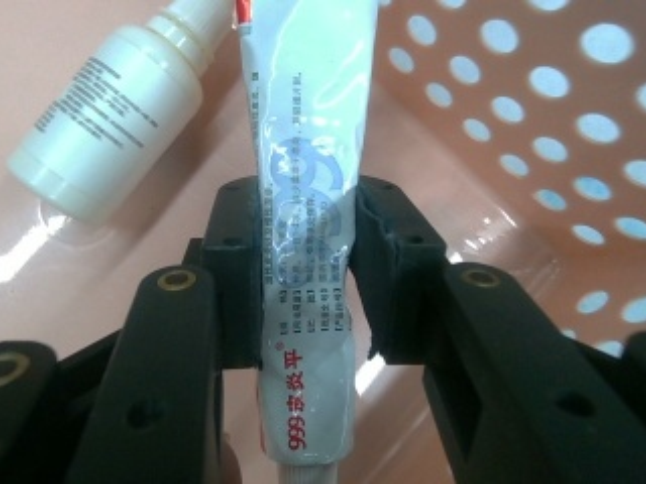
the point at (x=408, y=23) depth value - 11.5 centimeters
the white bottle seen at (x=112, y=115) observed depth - 10.9 centimeters
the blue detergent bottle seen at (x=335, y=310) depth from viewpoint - not in the image
